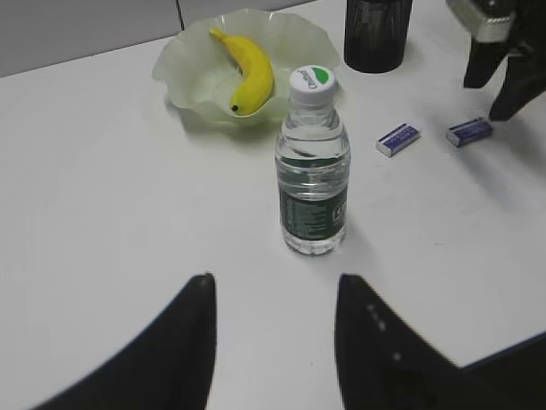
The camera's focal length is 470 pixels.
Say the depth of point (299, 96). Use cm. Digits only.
30.9
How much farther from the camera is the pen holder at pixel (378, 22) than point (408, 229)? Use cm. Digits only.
10.9
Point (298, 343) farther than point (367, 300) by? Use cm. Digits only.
27.0
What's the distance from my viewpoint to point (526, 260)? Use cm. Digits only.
40.8
